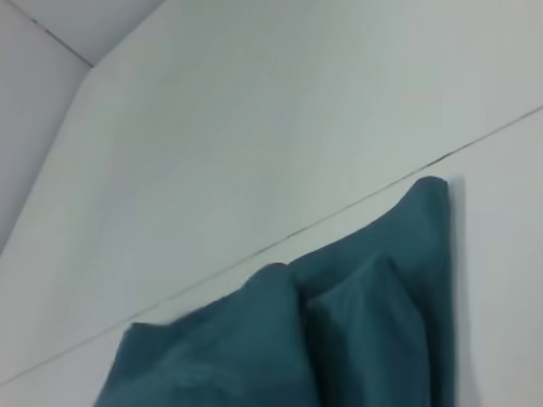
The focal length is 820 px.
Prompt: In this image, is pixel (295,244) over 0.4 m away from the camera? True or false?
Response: True

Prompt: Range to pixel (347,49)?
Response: 0.629 m

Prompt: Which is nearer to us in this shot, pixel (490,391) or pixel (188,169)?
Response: Pixel (490,391)

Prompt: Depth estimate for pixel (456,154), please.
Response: 0.446 m

